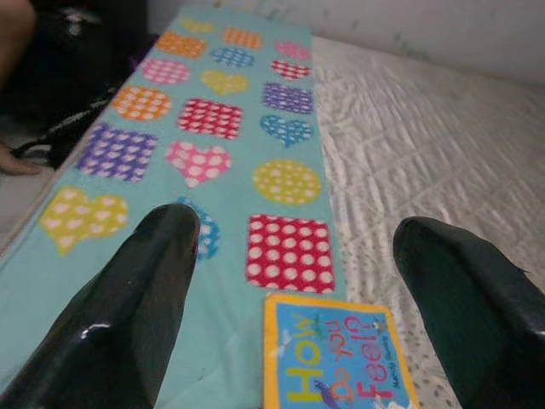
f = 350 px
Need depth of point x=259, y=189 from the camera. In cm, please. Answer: Roughly 64.5 centimetres.
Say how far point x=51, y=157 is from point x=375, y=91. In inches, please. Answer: Looks like 42.0 inches.
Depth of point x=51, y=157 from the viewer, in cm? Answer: About 112.8 centimetres from the camera.
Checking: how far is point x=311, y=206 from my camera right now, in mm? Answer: Roughly 635 millimetres from the viewpoint.
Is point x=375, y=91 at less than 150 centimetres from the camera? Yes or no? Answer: Yes.
